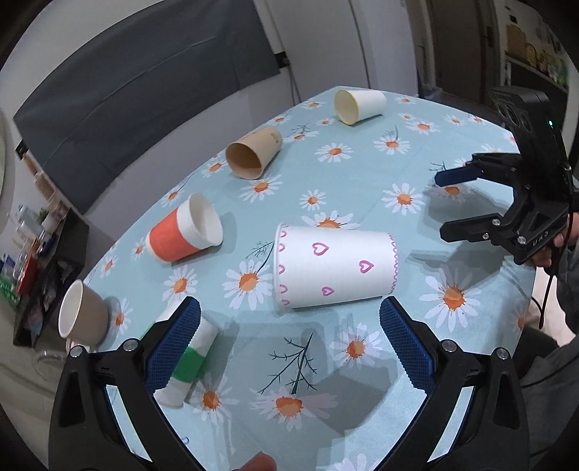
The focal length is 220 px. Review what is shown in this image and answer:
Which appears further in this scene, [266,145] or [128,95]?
[128,95]

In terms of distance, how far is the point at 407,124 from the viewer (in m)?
0.349

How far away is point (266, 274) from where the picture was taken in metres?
0.233

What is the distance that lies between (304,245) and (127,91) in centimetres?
92.1

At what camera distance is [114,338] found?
22.6 centimetres

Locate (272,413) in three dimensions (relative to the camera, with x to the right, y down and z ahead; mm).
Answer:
(-14, 148, 143)

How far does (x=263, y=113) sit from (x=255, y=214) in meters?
0.932

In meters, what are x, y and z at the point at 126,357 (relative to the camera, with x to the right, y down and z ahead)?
(-0.057, 0.042, 0.054)

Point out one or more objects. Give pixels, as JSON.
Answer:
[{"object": "beige mug", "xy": [82, 317]}]

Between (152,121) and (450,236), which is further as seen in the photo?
(152,121)

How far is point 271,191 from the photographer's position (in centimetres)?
31.6

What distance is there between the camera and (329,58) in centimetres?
73.7

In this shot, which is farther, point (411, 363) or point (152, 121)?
point (152, 121)

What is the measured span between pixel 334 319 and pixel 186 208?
0.625ft

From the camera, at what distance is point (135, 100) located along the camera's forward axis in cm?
58.9

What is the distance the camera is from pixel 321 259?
15.3cm

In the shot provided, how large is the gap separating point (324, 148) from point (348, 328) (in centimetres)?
28.6

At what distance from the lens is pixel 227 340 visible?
0.196 m
